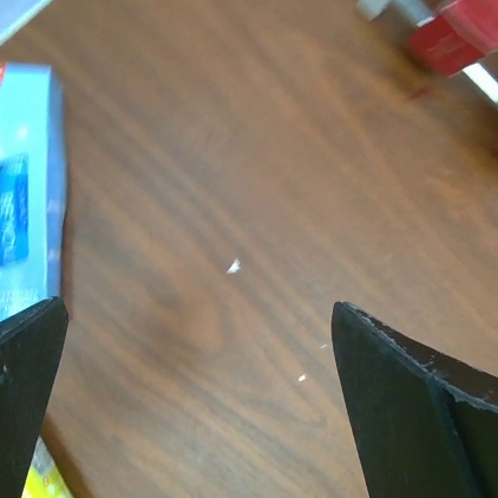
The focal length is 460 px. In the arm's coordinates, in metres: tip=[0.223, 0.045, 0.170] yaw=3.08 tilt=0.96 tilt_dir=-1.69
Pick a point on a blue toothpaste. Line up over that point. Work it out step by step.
Blue toothpaste: at (11, 178)
Spot straight below the gripper: (185, 304)
Offset right in the picture ~ -0.108 m
Offset up in the picture ~ 0.076 m
Picture right, in the arm's axes = (cos(yaw), sin(yaw)) = (cos(3.08), sin(3.08)) = (-0.998, 0.062)
Picture up, in the arm's axes = (-sin(yaw), cos(yaw)) = (-0.062, -0.998)
Move = offset right * picture right + offset up * picture up = -0.108 * (-0.998, 0.062) + 0.076 * (-0.062, -0.998) = (0.103, -0.083) m
Goal = tip + move = (0.223, 0.045) + (0.103, -0.083) = (0.326, -0.038) m
Length of the move = sqrt(0.103**2 + (-0.083)**2) = 0.132 m
Already lined up (within 0.02 m)? 0.132 >= 0.02, so no
